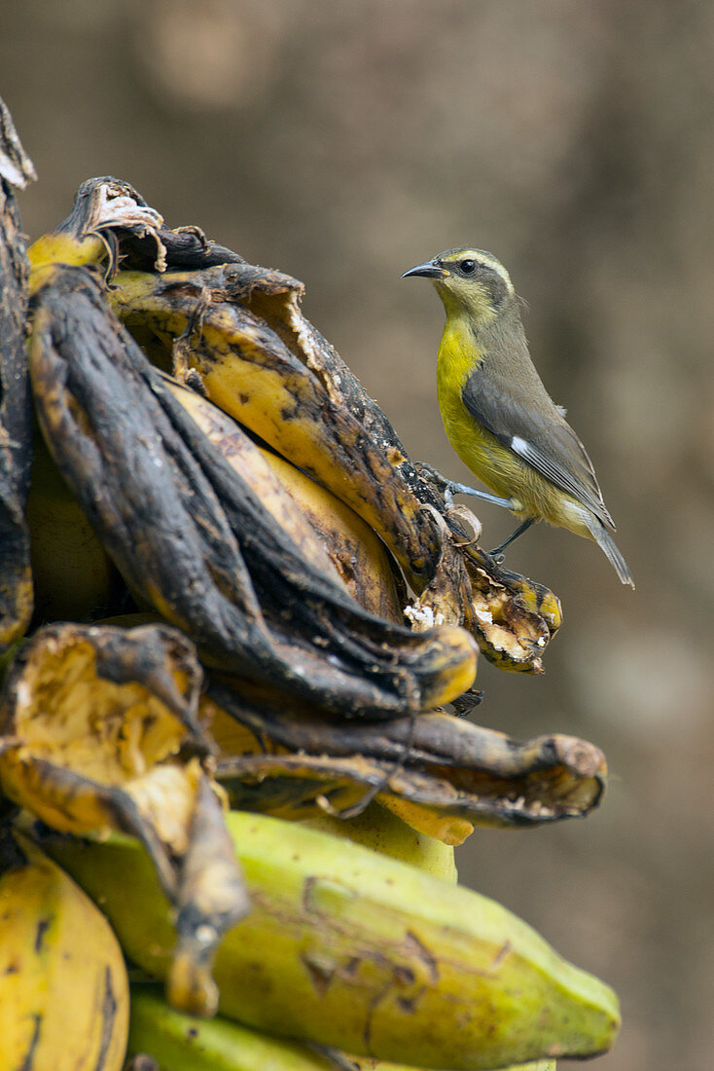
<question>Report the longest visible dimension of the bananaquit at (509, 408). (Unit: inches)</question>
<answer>4.1 inches</answer>
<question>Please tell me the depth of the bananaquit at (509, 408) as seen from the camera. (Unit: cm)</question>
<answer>35.5 centimeters</answer>
